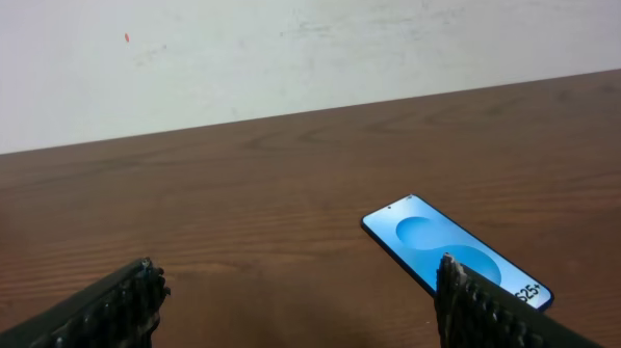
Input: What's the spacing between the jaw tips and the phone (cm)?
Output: 25.6
